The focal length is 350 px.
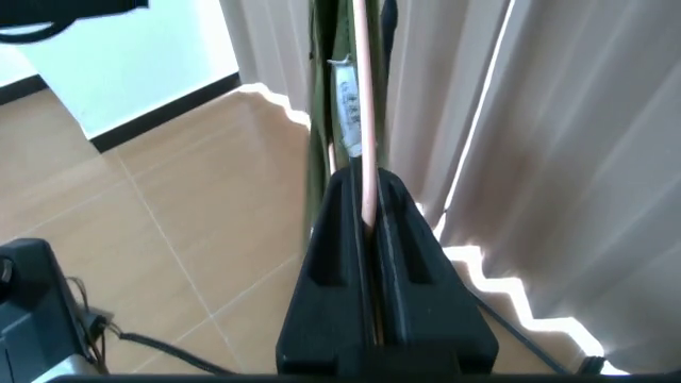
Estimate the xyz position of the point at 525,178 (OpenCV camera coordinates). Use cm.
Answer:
(46.3, -3.5, 85.6)

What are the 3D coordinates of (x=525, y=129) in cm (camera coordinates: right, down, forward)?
(41.0, -13.9, 75.8)

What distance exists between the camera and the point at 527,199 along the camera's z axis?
886mm

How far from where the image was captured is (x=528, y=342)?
3.356ft

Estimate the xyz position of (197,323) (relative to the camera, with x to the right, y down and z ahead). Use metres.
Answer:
(-0.466, 0.435, 1.136)

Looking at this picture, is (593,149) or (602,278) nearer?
(593,149)

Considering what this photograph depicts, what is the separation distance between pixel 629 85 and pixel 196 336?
126.4 cm

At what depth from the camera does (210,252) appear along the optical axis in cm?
129.3

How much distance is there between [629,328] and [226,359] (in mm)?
1142

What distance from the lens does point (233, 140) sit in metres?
1.640

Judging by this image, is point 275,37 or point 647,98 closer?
point 647,98

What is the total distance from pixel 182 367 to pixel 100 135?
121.6 centimetres

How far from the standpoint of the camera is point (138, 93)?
5.646 ft

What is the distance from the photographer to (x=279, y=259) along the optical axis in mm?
1252

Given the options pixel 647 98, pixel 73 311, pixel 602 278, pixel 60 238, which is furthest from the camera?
pixel 60 238

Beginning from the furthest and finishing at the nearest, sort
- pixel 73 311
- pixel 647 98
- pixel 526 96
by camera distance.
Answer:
pixel 526 96 > pixel 647 98 > pixel 73 311

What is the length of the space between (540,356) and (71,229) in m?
1.762

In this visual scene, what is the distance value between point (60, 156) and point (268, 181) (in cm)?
109.2

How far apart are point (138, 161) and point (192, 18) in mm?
738

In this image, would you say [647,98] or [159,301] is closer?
[647,98]

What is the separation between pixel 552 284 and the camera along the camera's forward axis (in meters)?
1.020

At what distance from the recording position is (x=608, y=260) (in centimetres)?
83.4

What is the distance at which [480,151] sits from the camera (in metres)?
0.895
